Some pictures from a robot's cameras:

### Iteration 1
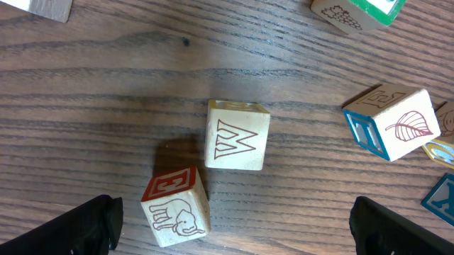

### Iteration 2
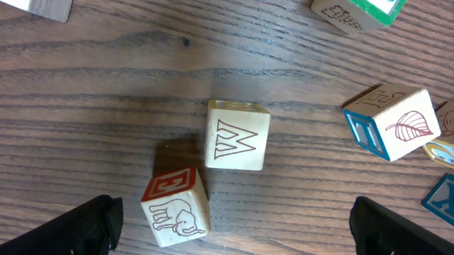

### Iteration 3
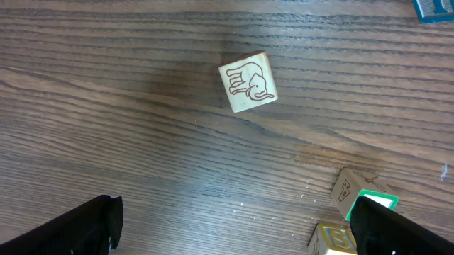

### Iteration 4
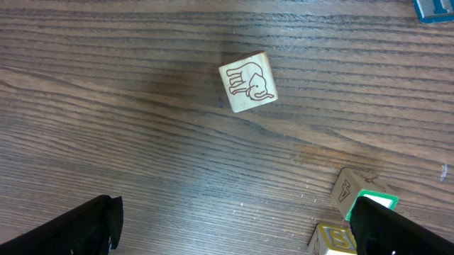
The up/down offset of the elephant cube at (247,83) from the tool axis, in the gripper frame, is 3.5 centimeters up.
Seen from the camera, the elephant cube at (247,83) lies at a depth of 13.9 centimeters.
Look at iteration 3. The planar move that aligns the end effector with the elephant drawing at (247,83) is 1.2 centimeters to the right and 3.5 centimeters up.
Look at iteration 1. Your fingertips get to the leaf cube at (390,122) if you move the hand 8.5 centimeters to the right, 2.3 centimeters up and 3.7 centimeters forward.
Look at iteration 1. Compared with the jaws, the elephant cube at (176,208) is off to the left.
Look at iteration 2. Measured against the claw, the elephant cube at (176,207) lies left.
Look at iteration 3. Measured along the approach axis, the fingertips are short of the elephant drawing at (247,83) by 6.6 centimeters.
